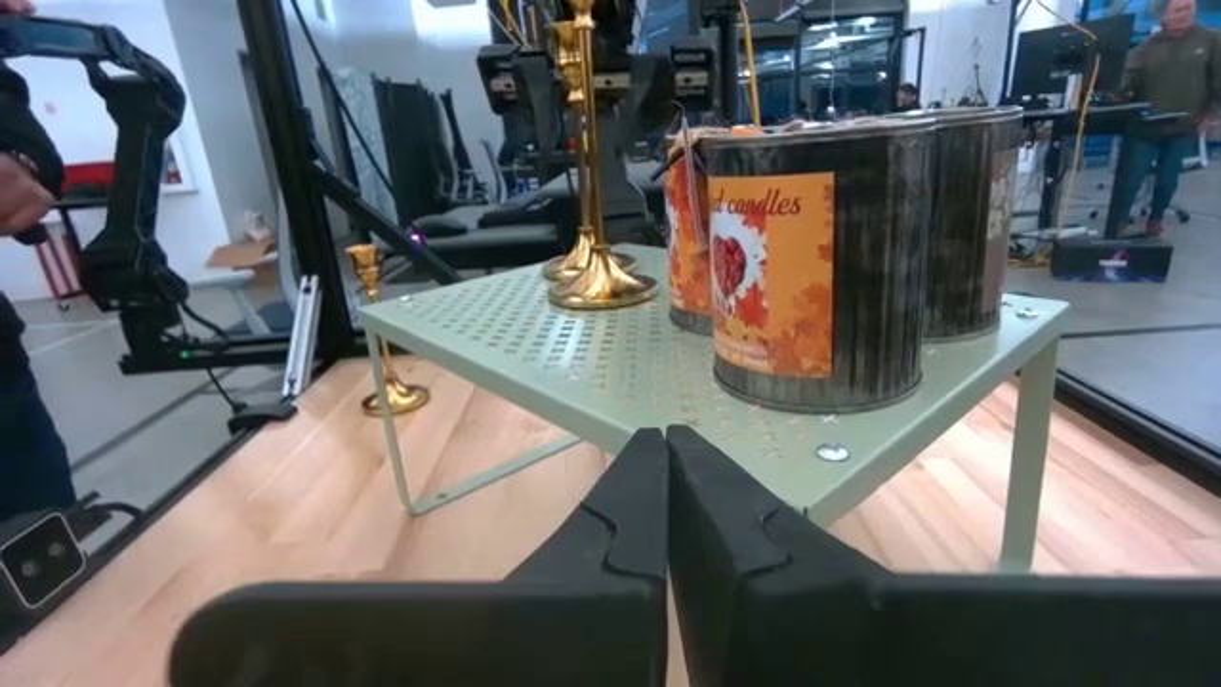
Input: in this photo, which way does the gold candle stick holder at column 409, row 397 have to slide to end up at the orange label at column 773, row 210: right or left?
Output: right
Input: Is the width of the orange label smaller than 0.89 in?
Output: no
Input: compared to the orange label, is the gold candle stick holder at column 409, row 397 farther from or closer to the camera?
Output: farther
